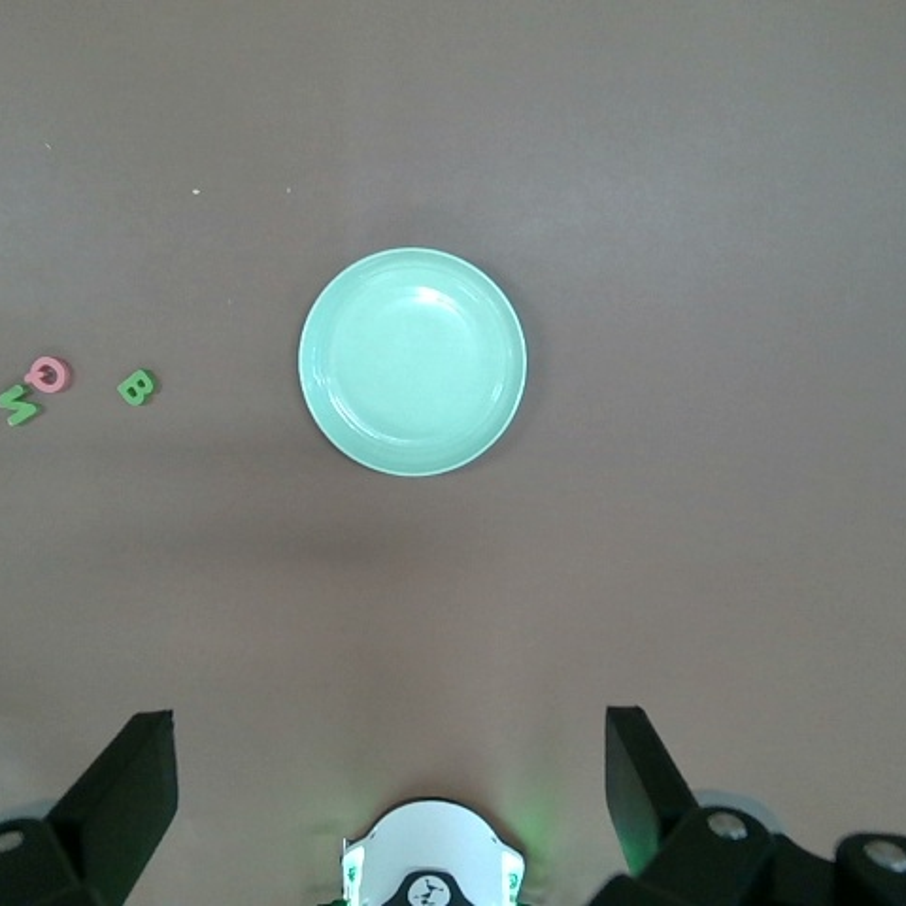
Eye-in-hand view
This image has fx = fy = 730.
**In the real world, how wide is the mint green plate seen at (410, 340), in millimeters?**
About 198mm across.

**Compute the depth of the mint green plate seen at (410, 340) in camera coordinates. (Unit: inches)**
The camera is 25.7in from the mint green plate seen at (410, 340).

